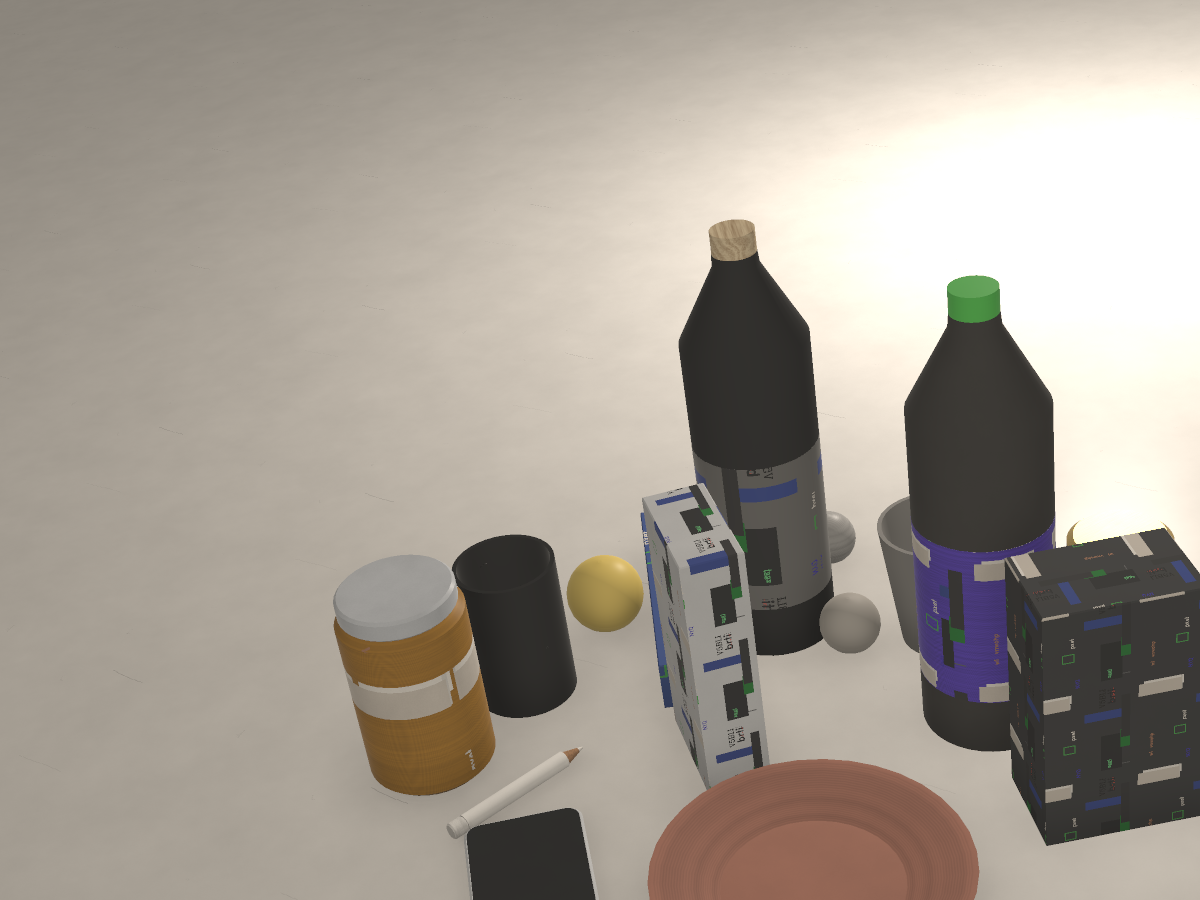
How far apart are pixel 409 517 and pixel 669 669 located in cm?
38.5

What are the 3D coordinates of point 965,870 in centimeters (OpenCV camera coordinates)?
(21.3, 24.5, 105.1)

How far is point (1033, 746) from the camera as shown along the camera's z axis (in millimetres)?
1067

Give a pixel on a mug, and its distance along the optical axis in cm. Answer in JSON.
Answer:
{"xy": [517, 624], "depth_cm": 122.0}

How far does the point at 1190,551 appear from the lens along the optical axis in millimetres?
1318

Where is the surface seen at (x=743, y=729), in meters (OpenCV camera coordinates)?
(0.090, 0.176, 1.135)

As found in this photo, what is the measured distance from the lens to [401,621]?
3.707ft

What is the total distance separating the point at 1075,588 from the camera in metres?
1.017

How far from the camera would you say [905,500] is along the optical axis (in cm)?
126.0

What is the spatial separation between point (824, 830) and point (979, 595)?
0.571 feet

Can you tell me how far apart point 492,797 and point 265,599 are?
0.346m

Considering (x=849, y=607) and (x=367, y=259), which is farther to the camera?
(x=367, y=259)

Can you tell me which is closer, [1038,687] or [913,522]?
[1038,687]

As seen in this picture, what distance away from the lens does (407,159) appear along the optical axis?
2267 millimetres

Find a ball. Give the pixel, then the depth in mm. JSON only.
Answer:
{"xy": [850, 623], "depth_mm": 1244}

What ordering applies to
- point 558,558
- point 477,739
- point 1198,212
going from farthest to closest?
point 1198,212, point 558,558, point 477,739

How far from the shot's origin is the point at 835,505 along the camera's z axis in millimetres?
1438

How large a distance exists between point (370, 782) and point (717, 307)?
1.303 ft

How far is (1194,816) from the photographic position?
1.084 metres
